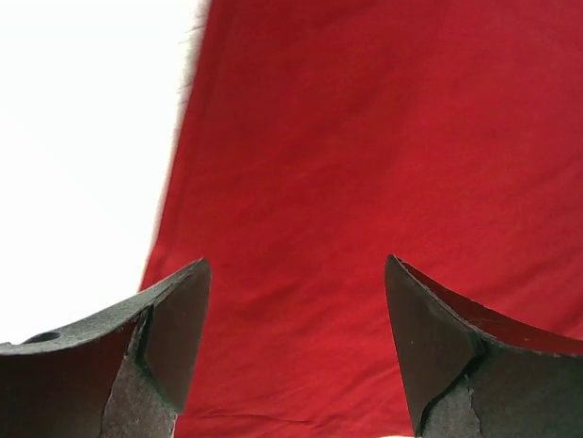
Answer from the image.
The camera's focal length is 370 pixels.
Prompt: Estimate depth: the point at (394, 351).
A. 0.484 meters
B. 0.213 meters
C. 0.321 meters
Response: C.

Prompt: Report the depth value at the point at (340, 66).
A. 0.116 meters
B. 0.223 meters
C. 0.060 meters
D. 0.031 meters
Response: B.

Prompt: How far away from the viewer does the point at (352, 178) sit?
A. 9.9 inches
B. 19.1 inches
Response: A.

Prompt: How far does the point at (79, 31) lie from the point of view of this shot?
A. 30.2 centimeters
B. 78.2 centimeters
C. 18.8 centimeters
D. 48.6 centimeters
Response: C.

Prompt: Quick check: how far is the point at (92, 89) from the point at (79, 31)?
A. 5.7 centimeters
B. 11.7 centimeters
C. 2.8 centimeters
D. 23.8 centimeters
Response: C.

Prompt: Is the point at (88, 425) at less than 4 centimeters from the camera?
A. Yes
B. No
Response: B.

